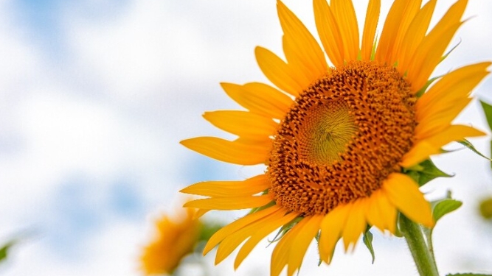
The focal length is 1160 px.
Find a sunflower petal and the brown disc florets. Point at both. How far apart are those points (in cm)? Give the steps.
Sunflower petal: at (371, 20), depth ≈ 59.0 cm
Brown disc florets: at (341, 138), depth ≈ 59.1 cm
Gap in the image plane ≈ 6.2 cm
Depth gap = 59.1 − 59.0 = 0.1 cm
Distance = √(gap in the image plane² + depth gap²) = √(6.2² + 0.1²) = 6.2 cm
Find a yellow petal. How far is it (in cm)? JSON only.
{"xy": [435, 44], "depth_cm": 54.2}
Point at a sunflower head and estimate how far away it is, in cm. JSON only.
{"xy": [337, 126], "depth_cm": 59.7}
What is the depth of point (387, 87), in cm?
57.6
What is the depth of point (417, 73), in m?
0.563
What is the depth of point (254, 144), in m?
0.622
